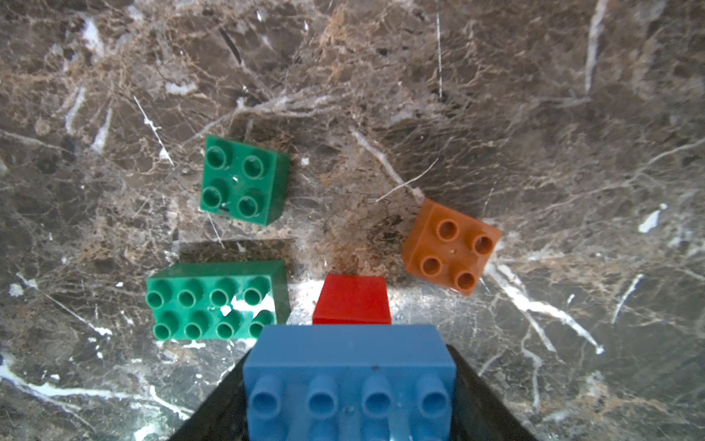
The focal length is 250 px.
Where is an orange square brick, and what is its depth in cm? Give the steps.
Position in the image: (452, 248)
Endpoints: (434, 283), (464, 214)
Size in the image = sqrt((464 - 434)^2 + (283 - 214)^2) = 75 px
True size: about 3.2 cm
Depth = focal length * true size / size in the image = 250 * 3.2 / 75 = 10.7 cm
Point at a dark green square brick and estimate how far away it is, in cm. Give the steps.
Position in the image: (242, 181)
Endpoints: (233, 218), (251, 145)
Size in the image = sqrt((251 - 233)^2 + (218 - 145)^2) = 75 px
True size: about 3.2 cm
Depth = focal length * true size / size in the image = 250 * 3.2 / 75 = 10.7 cm
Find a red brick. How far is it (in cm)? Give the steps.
Position in the image: (351, 300)
Endpoints: (318, 299), (388, 299)
Size in the image = 388 - 318 = 70 px
True size: about 3.2 cm
Depth = focal length * true size / size in the image = 250 * 3.2 / 70 = 11.4 cm
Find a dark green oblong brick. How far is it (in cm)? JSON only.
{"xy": [216, 301], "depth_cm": 11.7}
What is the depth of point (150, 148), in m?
0.128
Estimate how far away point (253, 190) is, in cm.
10.9
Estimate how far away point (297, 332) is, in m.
0.088
